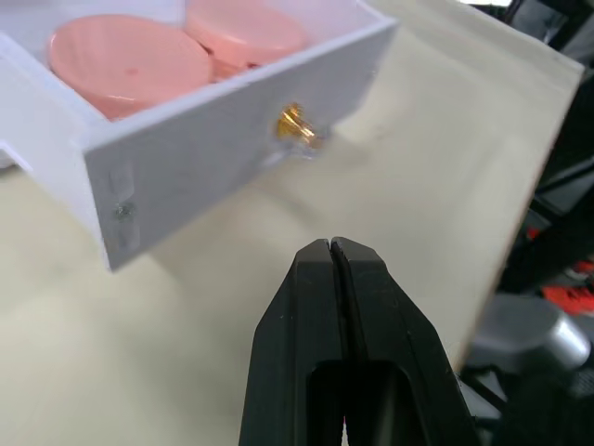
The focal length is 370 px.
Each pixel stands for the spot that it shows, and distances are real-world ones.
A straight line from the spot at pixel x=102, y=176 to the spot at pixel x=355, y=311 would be 6.5 cm long.
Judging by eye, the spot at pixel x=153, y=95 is 12.2 cm from the camera.
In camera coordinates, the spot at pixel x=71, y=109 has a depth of 8.3 cm.
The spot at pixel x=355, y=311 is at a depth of 6.5 cm.
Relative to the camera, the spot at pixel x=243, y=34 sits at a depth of 15.4 cm.
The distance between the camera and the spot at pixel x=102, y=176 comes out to 8.5 cm.
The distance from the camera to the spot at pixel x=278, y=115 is 13.6 cm.
